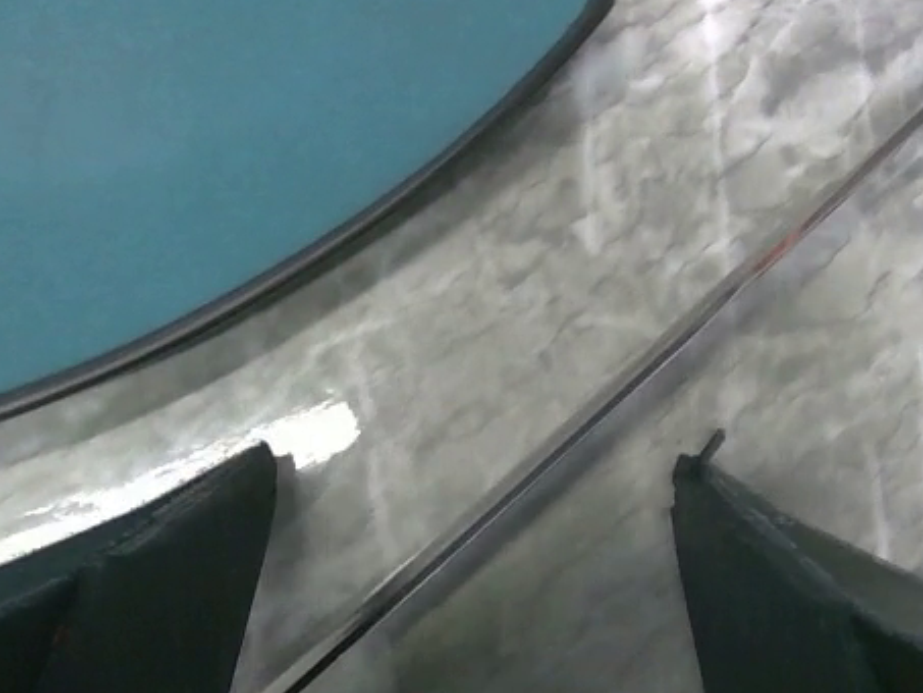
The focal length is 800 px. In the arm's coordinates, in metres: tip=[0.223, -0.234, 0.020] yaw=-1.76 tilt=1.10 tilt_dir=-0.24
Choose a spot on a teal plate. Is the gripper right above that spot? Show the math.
Teal plate: pixel (141, 98)
Going straight down, the gripper lands at: (468, 473)
Gap right in the image ≈ -0.065 m
Gap up in the image ≈ 0.070 m
Image right, in the arm's axes = (cos(yaw), sin(yaw)) = (cos(-1.76), sin(-1.76)) = (-0.188, -0.982)
Image up, in the arm's axes = (-sin(yaw), cos(yaw)) = (0.982, -0.188)
Move = gap right × image right + gap up × image up = -0.065 × (-0.188, -0.982) + 0.070 × (0.982, -0.188) = (0.081, 0.051) m
Goal = tip + move = (0.223, -0.234) + (0.081, 0.051) = (0.304, -0.183) m
Length of the move = √(0.081² + 0.051²) = 0.096 m
Lined up (within 0.02 m)? 0.096 ≥ 0.02, so no
